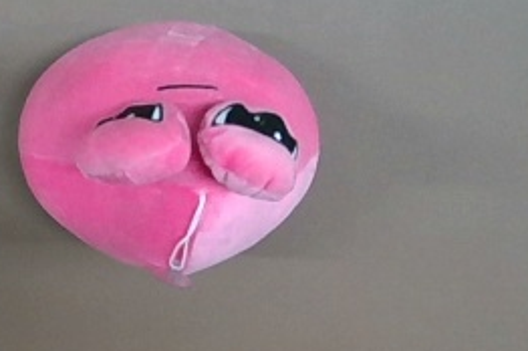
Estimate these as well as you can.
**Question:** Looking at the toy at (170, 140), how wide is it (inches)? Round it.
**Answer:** approx. 7 in

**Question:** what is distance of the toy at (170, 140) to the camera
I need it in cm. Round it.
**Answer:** approx. 38 cm

